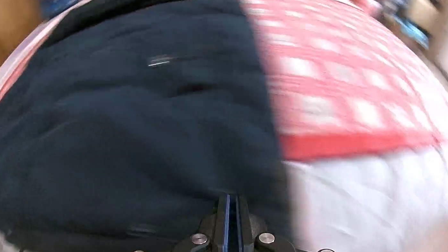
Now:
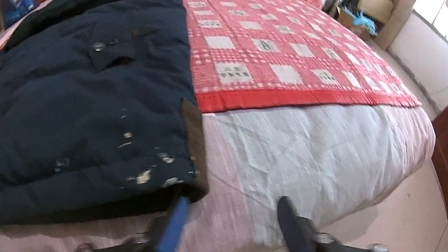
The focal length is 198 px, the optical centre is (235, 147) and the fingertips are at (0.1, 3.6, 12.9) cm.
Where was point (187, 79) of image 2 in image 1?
[269, 118]
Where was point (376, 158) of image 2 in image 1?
[437, 212]
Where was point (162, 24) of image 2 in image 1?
[229, 37]
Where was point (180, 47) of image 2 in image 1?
[253, 70]
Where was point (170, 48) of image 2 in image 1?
[244, 71]
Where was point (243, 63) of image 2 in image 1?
[321, 95]
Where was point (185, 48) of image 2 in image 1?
[259, 72]
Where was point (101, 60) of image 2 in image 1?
[170, 81]
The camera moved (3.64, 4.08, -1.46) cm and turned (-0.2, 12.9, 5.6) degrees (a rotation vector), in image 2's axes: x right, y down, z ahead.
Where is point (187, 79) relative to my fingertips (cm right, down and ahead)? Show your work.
Match in image 1: (269, 118)
Lens distortion: too large to triangulate
Estimated depth ≈ 17.9 cm
Right of the camera ≈ -4.6 cm
Down from the camera ≈ -6.6 cm
From the fingertips = (right, down, depth) - fingertips = (-4.6, -6.6, 17.9) - (0.1, 3.6, 12.9) = (-4.7, -10.2, 5.0) cm
Between the fingers? no
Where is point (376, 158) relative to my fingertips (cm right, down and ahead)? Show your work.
Match in image 1: (437, 212)
Lens distortion: too large to triangulate
Estimated depth ≈ 22.3 cm
Right of the camera ≈ 19.6 cm
Down from the camera ≈ 1.6 cm
From the fingertips = (right, down, depth) - fingertips = (19.6, 1.6, 22.3) - (0.1, 3.6, 12.9) = (19.5, -2.0, 9.4) cm
Between the fingers? no
